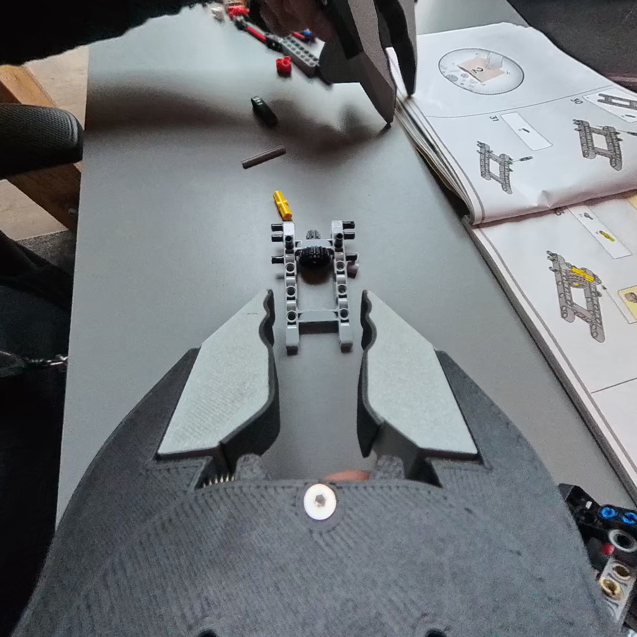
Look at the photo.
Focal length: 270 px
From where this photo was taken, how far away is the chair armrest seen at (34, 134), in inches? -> 9.9 in.
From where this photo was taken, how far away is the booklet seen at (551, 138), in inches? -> 8.9 in.
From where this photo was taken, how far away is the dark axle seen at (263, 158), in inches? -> 8.8 in.
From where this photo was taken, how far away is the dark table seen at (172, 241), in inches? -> 7.6 in.
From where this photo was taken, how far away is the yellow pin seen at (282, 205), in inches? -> 7.8 in.
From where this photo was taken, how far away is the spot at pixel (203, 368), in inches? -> 3.3 in.
